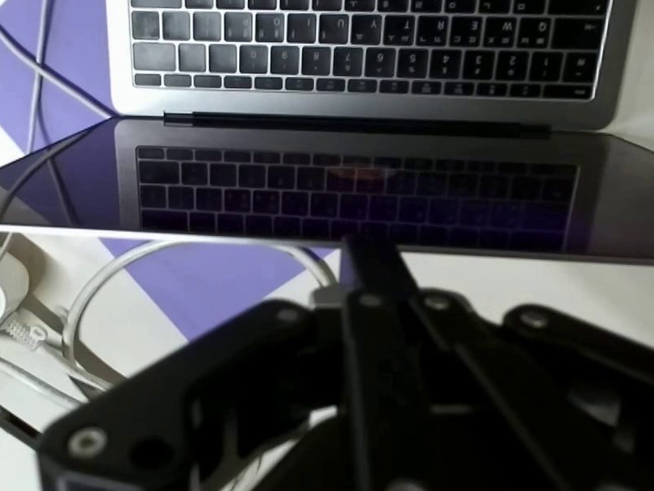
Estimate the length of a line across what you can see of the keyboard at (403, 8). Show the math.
Actual size ≈ 27.6 cm
Endpoints: (130, 8), (609, 8)
Apparent size = 609 - 130 = 479 px
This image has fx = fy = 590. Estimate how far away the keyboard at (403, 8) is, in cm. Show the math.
Depth = focal length × actual size / apparent size = 590 × 27.6 / 479 = 34.0 cm
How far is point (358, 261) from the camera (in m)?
0.151
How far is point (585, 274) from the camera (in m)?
0.390
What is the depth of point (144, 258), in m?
0.422
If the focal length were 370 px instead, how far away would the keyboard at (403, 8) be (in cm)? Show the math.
Depth = focal length × actual size / apparent size = 370 × 27.6 / 479 = 21.3 cm
